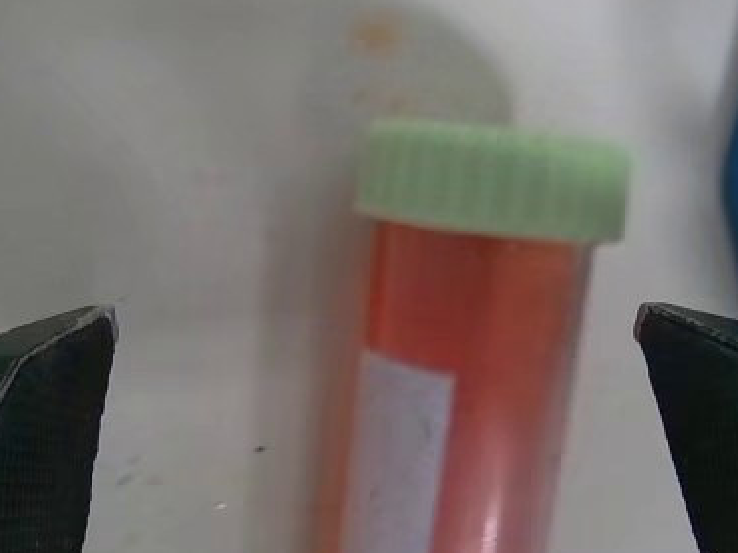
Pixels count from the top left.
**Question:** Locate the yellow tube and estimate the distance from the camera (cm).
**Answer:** I don't see any yellow tube in this image.

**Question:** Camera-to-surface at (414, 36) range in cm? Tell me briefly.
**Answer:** Maybe 11 centimetres.

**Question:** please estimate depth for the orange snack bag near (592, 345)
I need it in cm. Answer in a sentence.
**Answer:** The camera can't see the orange snack bag from here.

